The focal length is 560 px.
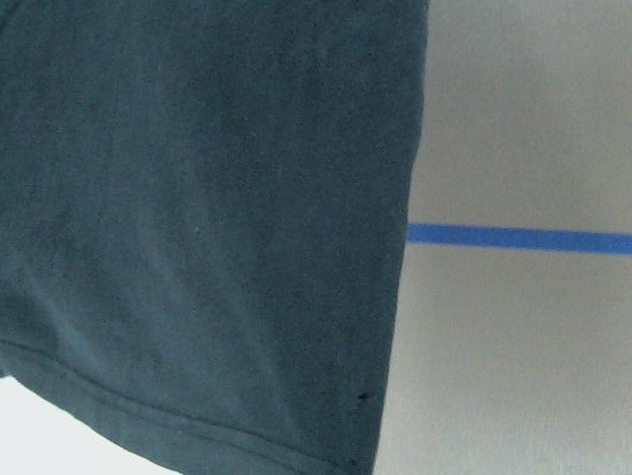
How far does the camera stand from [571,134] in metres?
0.26

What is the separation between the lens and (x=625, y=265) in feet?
0.84

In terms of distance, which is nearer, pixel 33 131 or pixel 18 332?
pixel 18 332

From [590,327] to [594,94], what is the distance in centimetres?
10.9

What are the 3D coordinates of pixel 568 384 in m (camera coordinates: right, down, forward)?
(0.120, 0.070, 0.264)

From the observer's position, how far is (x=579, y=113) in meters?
0.26

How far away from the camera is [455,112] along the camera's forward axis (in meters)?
0.27

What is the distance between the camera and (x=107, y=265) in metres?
0.25

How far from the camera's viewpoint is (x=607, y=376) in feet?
0.85

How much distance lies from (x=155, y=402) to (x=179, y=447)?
0.072ft

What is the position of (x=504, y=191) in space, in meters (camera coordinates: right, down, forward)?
(0.090, -0.022, 0.268)

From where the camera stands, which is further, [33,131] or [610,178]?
[33,131]

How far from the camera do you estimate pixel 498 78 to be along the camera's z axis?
26.7 cm

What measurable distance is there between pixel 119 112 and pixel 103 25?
0.05 metres

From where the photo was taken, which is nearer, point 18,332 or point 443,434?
point 18,332

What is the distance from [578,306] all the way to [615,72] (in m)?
0.11

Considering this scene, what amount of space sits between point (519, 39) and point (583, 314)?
0.13m

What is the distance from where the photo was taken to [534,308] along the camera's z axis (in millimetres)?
266

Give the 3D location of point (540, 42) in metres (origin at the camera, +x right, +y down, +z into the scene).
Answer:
(0.106, -0.092, 0.263)

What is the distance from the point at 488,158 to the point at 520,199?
0.03 metres

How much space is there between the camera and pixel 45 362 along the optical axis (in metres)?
0.25
